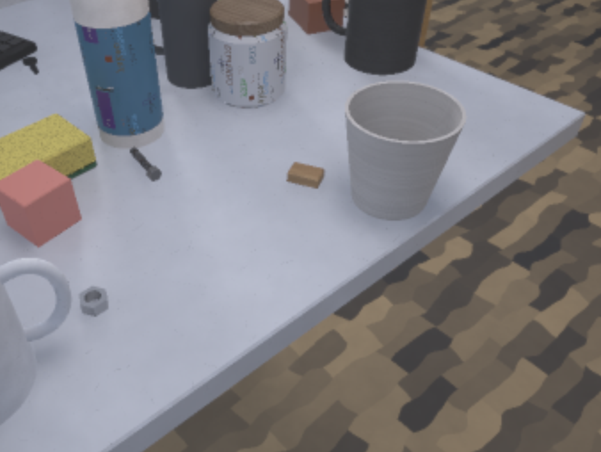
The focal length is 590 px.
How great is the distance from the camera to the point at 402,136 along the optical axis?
0.533 meters

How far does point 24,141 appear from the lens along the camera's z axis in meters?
0.522

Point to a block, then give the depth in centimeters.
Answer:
(310, 6), 75.0 centimeters

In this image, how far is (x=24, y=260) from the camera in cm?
33.7

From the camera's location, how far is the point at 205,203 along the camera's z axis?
0.519m

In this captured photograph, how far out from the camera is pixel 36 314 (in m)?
0.418

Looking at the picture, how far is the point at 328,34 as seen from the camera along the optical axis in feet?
2.544
